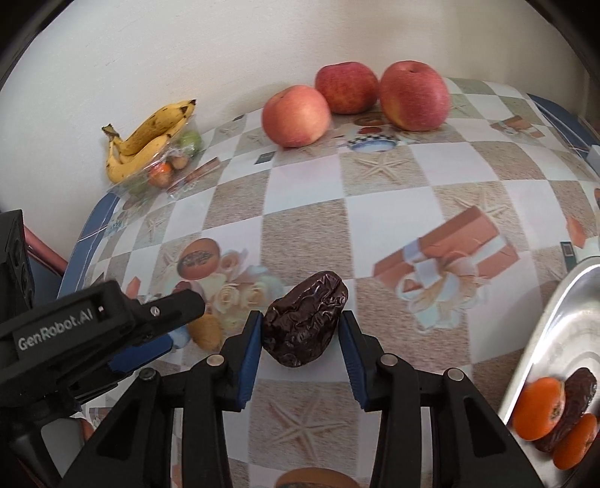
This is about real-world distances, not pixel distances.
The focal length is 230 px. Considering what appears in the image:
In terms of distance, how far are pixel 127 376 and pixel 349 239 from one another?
18.4 cm

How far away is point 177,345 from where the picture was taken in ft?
0.51

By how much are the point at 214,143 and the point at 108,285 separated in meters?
0.32

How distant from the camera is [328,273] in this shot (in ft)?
0.40

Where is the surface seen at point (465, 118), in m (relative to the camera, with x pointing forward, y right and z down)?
(0.174, 0.191, -0.159)

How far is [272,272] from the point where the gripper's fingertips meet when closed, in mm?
43

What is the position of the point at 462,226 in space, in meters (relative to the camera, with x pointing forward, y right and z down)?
(0.121, 0.106, -0.020)

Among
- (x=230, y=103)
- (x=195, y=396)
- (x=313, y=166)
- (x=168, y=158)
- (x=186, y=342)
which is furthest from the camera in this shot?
(x=230, y=103)

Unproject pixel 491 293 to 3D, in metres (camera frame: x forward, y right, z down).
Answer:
(0.099, 0.114, 0.021)

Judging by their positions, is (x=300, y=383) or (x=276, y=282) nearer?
(x=300, y=383)

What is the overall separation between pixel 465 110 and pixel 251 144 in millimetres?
280

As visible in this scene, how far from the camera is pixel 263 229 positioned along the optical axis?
0.17 m

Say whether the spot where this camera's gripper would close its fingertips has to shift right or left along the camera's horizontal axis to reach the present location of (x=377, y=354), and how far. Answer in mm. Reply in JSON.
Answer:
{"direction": "right", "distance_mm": 30}

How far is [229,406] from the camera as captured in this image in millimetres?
62

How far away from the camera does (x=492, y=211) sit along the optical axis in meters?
0.12

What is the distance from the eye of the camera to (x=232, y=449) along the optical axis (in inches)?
4.13

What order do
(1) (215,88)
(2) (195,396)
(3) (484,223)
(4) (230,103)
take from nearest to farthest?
(2) (195,396) → (3) (484,223) → (1) (215,88) → (4) (230,103)

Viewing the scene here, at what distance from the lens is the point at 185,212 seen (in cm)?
22.9

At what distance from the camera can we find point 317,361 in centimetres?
12.1

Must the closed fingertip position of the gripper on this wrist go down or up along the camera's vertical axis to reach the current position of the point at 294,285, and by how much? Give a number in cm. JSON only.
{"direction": "up", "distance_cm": 1.9}

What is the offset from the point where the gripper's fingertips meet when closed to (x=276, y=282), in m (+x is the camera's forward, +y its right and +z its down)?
(0.023, -0.016, -0.021)

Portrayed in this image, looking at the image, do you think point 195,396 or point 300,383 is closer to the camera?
point 195,396

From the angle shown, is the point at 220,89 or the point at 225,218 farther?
the point at 220,89

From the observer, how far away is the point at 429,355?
0.333 ft

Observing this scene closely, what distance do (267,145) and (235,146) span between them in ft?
0.19

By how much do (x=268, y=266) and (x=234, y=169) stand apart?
14.0 cm

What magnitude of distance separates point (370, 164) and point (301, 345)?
0.15 meters
